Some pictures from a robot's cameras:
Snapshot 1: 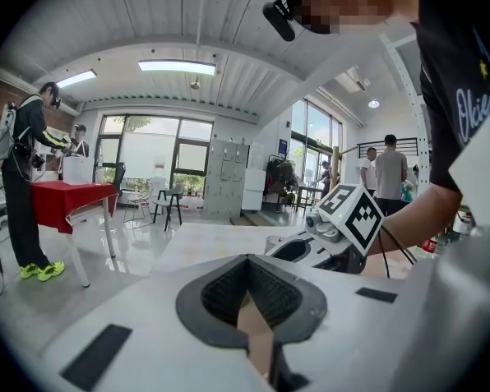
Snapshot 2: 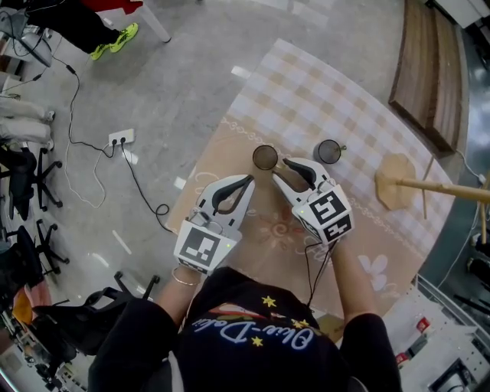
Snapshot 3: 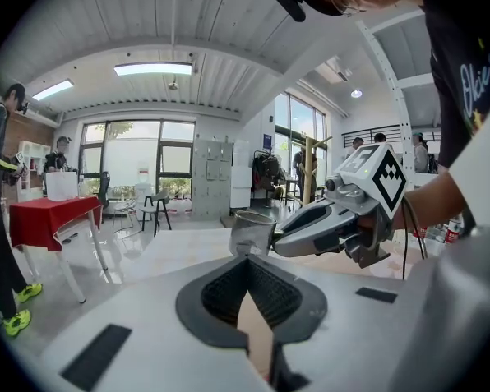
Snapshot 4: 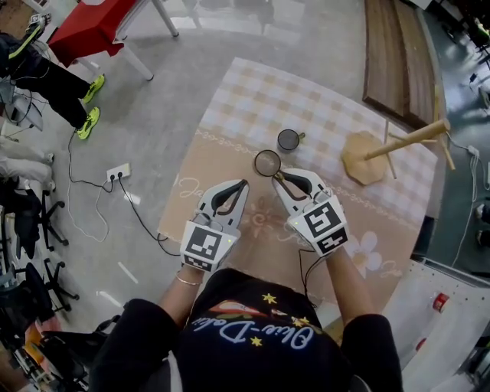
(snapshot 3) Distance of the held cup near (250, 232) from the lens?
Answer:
0.14 meters
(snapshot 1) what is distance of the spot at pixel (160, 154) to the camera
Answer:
2.95 meters
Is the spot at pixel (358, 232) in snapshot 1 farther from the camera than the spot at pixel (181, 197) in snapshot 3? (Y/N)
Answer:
N
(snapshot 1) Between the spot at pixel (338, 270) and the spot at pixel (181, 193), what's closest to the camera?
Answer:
the spot at pixel (338, 270)
